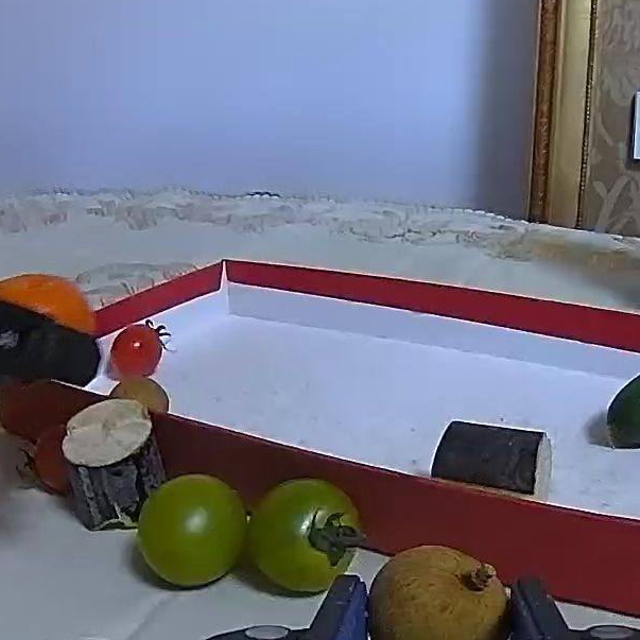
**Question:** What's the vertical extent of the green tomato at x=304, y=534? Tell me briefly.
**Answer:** Its top is 2.9 cm up.

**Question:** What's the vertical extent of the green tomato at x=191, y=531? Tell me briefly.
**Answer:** Its top is 3.0 cm up.

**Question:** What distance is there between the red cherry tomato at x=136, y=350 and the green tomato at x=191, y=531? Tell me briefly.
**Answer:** They're about 17.9 cm apart.

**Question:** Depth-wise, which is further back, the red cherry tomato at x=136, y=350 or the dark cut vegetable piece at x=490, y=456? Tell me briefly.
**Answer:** The red cherry tomato is the farther one.

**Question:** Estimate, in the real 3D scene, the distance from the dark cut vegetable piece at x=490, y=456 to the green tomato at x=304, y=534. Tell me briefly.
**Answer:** Estimated: 6.7 cm.

